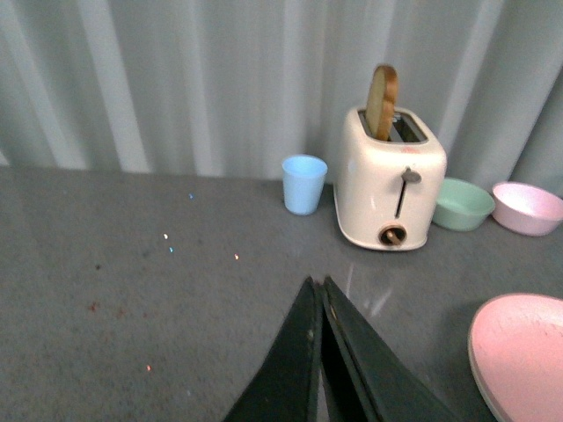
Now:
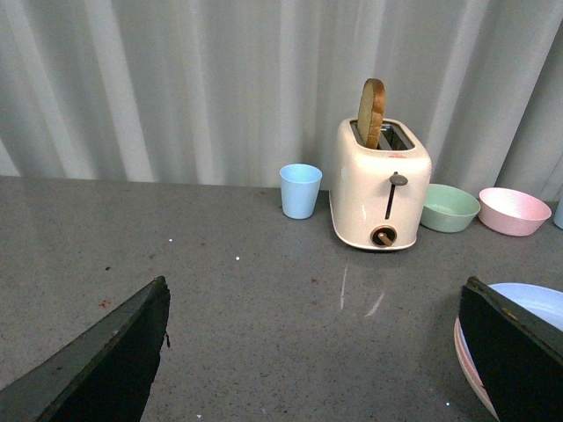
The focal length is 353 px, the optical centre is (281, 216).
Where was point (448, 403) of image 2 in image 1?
out of view
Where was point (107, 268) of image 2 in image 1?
[98, 267]
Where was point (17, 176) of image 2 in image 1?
[5, 165]
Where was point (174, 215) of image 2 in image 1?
[170, 209]
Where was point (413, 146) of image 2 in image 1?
[425, 138]
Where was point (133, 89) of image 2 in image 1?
[126, 74]
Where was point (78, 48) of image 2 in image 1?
[67, 29]
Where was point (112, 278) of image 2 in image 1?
[102, 278]
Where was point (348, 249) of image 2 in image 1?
[354, 248]
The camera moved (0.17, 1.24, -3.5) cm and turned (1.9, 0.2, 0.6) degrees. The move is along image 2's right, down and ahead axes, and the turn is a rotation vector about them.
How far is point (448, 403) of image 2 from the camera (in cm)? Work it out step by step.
Match in image 1: out of view, so can't triangulate
Estimated depth ≈ 35.6 cm
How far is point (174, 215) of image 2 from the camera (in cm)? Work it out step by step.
Match in image 1: (170, 209)
Lens distortion: small
With the camera's turn undone = (170, 209) rotated by (-1.9, -0.2, -0.6) degrees = (169, 222)
Shift in y = 222 − 215 = 7 px, too small to triangulate
Estimated depth ≈ 66.2 cm
